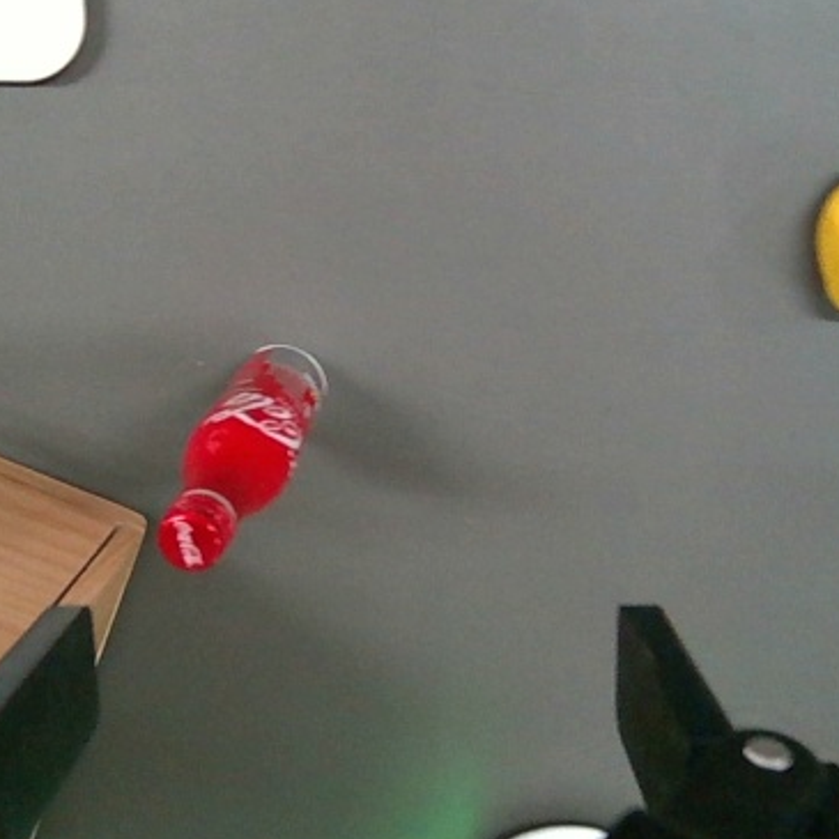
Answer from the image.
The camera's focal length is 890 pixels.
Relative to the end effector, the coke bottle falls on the left.
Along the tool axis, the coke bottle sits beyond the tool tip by 26.1cm.
